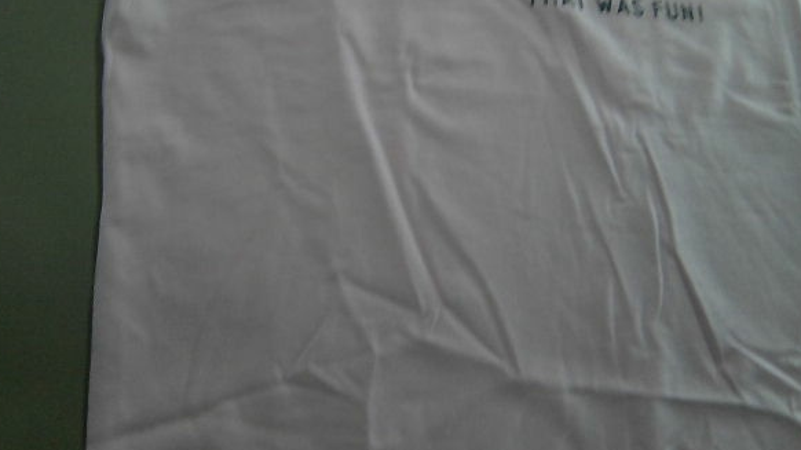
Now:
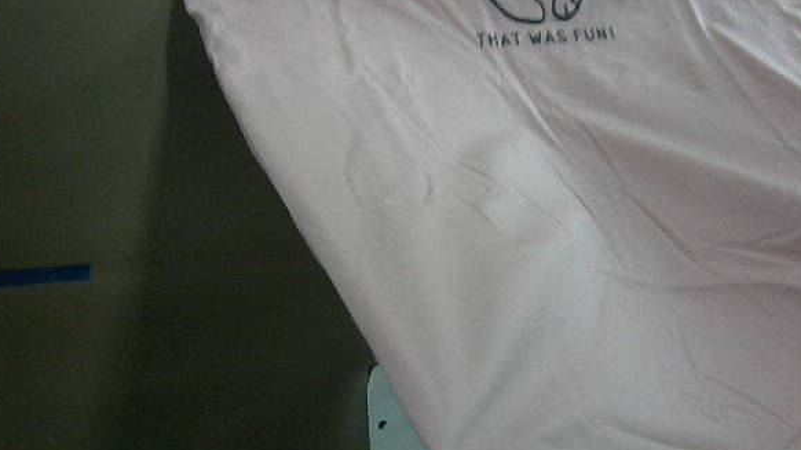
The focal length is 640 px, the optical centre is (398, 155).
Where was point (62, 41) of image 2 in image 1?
out of view
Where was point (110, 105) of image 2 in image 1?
out of view
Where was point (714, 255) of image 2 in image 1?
out of view
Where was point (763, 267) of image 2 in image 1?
out of view
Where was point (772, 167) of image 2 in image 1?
out of view
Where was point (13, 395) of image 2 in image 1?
out of view
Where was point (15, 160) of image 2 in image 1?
out of view
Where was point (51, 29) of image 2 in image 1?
out of view
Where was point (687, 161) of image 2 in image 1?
out of view
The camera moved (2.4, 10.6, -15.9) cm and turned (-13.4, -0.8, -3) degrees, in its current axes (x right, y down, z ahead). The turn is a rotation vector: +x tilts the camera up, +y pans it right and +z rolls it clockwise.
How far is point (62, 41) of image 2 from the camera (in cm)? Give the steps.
Same point in image 1: out of view, so can't triangulate
Estimated depth: about 38.5 cm
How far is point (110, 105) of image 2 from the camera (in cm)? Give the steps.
Same point in image 1: out of view, so can't triangulate
Estimated depth: about 39.3 cm
